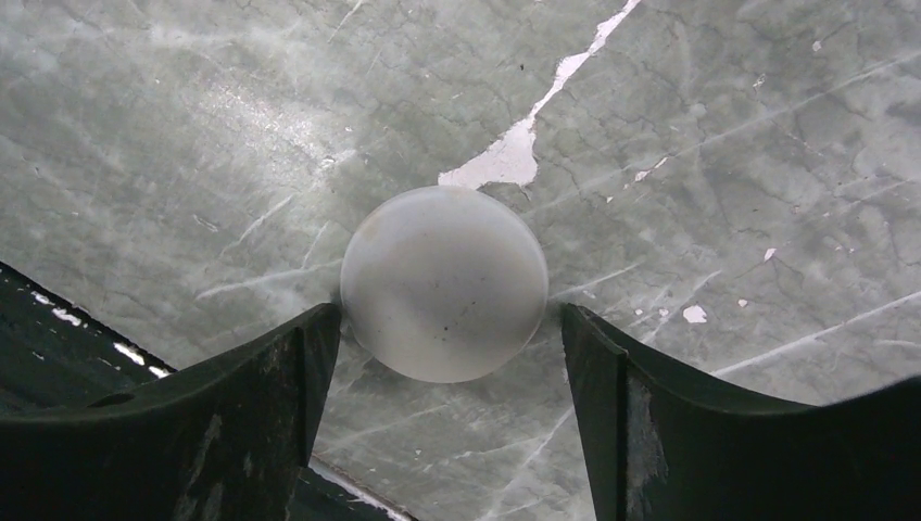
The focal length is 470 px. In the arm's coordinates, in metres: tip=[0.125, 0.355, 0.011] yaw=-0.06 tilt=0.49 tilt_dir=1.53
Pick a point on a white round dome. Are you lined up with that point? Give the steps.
White round dome: at (445, 284)
Going straight down, the gripper lands at: (450, 317)
Offset right in the picture ~ -0.001 m
Offset up in the picture ~ 0.013 m
Picture right, in the arm's axes = (cos(yaw), sin(yaw)) = (cos(-0.06), sin(-0.06)) = (0.998, -0.060)
Picture up, in the arm's axes = (-sin(yaw), cos(yaw)) = (0.060, 0.998)
Move = offset right * picture right + offset up * picture up = -0.001 * (0.998, -0.060) + 0.013 * (0.060, 0.998) = (0.000, 0.013) m
New position = tip + move = (0.125, 0.355) + (0.000, 0.013) = (0.125, 0.368) m
Distance to move = sqrt(0.000**2 + 0.013**2) = 0.013 m
Lined up (within 0.02 m)? 0.013 < 0.02, so yes
